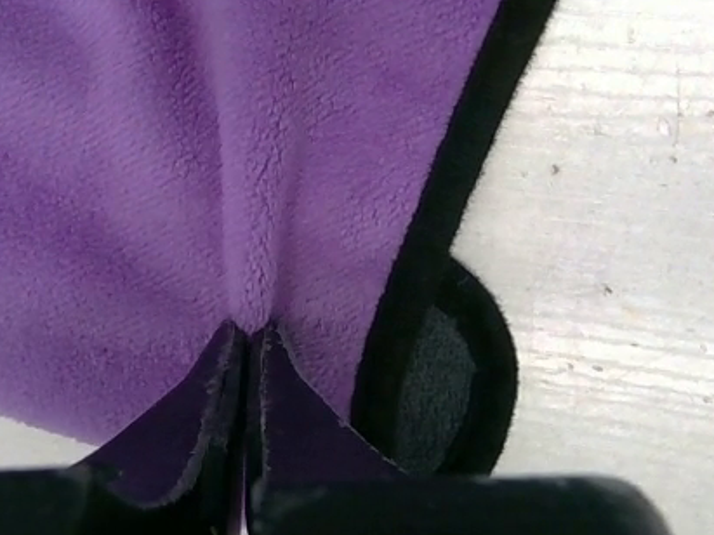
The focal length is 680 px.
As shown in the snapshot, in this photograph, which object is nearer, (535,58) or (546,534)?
(546,534)

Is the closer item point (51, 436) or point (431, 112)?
point (431, 112)

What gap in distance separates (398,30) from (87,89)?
6.5 centimetres

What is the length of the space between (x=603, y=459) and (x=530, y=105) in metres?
0.080

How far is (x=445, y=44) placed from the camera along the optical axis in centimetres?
13.5

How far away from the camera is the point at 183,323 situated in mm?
143

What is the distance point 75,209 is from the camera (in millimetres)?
140

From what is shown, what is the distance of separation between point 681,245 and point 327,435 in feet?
0.310

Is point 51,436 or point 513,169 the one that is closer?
point 513,169

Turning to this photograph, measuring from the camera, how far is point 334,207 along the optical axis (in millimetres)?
140

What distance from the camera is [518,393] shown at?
15.5 cm

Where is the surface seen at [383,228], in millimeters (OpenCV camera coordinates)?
(5, -8, 141)

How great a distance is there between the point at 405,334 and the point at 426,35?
61 mm

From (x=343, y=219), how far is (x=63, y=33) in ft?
0.229

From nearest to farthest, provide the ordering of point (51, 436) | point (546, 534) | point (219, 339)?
point (546, 534) < point (219, 339) < point (51, 436)

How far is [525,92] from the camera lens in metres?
0.139

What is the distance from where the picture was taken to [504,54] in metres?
0.134

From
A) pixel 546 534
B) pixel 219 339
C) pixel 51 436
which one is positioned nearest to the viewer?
pixel 546 534

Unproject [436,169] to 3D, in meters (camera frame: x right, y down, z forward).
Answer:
(0.016, -0.020, 0.138)

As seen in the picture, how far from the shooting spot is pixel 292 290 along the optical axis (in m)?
0.143

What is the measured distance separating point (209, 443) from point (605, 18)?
0.110m

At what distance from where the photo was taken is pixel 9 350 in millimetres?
145

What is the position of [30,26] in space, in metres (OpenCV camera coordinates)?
(-0.068, -0.050, 0.132)
